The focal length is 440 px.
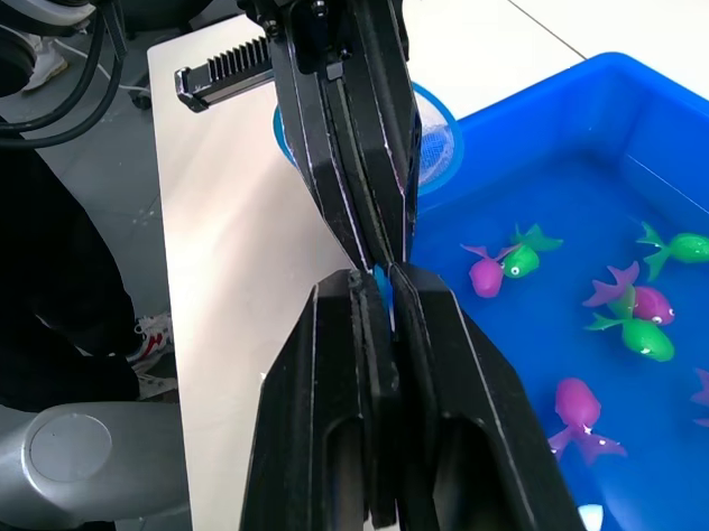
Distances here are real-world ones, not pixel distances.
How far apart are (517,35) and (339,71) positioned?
40.3 cm

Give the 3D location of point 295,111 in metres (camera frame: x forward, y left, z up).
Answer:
(0.111, 0.015, 0.039)

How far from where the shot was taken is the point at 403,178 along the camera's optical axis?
10.2 cm

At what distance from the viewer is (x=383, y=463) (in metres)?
0.06

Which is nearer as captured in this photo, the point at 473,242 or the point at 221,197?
the point at 473,242

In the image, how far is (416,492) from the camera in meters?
0.06

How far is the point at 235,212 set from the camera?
1.215 feet

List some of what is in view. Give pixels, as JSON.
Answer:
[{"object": "net", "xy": [431, 133]}]

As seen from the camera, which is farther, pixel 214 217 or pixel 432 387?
pixel 214 217

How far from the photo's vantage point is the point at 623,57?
0.25 m

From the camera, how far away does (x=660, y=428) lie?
0.20 meters

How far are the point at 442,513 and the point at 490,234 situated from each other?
221 mm

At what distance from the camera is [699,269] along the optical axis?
23.1 cm

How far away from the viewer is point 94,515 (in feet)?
1.08

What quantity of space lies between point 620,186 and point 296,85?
0.24m

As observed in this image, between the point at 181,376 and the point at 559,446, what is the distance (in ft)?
0.74

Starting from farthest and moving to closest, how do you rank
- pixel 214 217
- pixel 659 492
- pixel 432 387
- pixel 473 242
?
pixel 214 217
pixel 473 242
pixel 659 492
pixel 432 387

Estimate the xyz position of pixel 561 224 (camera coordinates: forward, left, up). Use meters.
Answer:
(0.263, -0.125, 0.025)
